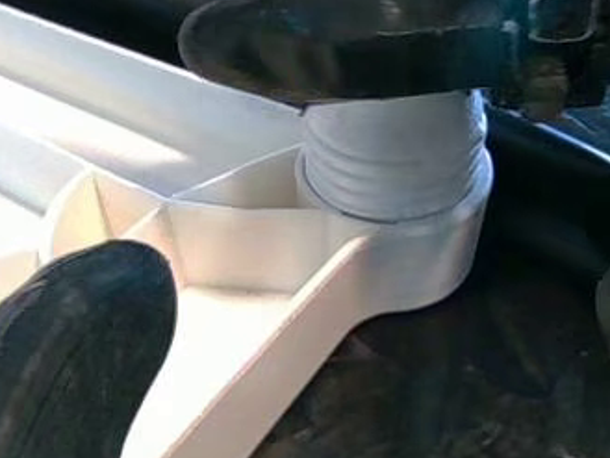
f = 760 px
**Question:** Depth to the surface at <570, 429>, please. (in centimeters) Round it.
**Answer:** 19 cm

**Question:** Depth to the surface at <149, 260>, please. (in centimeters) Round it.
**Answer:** 9 cm

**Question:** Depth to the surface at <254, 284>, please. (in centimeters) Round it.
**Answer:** 22 cm

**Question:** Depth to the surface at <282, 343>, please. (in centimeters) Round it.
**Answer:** 18 cm

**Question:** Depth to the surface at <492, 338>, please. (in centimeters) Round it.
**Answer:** 22 cm

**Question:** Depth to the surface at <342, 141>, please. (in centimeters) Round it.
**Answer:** 20 cm

